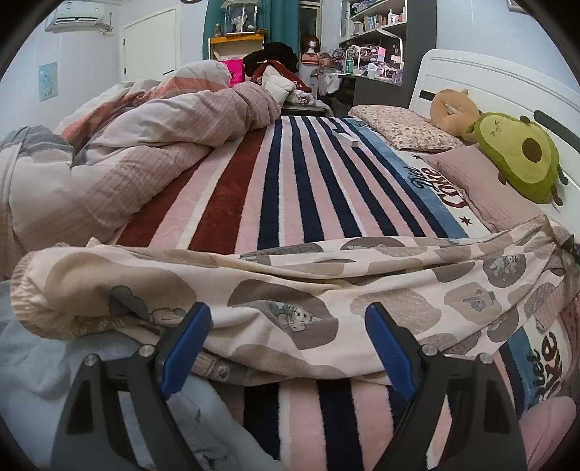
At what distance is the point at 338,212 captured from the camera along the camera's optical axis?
1.336 feet

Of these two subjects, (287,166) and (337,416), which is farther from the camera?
(287,166)

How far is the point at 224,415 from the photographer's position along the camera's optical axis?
0.117 metres

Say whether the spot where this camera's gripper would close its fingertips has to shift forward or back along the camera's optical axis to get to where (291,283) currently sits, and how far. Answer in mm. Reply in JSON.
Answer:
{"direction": "forward", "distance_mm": 102}

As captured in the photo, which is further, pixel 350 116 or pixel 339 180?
pixel 350 116

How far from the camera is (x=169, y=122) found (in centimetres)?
42.7

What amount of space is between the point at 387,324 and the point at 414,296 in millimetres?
214

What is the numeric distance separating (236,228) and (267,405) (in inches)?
10.67

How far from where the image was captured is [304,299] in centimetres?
23.4

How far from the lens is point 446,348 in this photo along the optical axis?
6.99 inches

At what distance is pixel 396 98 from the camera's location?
1097mm

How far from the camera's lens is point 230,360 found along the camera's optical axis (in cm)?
14.3

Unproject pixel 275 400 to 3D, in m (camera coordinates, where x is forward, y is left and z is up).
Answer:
(0.171, 0.013, -0.147)

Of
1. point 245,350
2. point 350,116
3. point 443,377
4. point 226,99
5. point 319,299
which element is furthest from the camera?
point 350,116

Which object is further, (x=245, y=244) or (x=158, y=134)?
(x=158, y=134)

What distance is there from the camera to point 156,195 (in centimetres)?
42.2

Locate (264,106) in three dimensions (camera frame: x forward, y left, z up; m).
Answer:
(0.716, 0.092, 0.518)

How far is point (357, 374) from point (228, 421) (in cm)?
12.1

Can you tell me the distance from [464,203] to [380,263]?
40.6 centimetres

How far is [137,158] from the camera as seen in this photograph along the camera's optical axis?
355 mm

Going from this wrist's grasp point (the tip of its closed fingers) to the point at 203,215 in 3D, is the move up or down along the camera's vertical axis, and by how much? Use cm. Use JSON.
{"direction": "up", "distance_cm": 8.6}

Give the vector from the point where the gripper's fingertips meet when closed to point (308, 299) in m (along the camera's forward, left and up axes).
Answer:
(0.107, -0.022, -0.025)

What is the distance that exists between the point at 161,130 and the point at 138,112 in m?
0.090

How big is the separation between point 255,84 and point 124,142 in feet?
2.011

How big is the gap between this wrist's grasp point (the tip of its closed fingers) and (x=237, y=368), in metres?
0.072

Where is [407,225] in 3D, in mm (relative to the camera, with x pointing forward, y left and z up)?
(388, -232, 37)

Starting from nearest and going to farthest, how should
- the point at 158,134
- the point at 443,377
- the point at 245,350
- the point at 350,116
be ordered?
the point at 443,377, the point at 245,350, the point at 158,134, the point at 350,116
